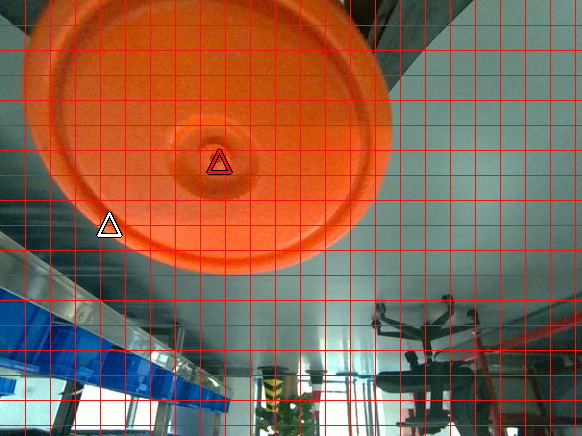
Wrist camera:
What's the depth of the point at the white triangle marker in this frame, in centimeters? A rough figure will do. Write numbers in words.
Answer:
Seven centimetres
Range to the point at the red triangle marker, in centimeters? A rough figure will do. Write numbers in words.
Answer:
Seven centimetres
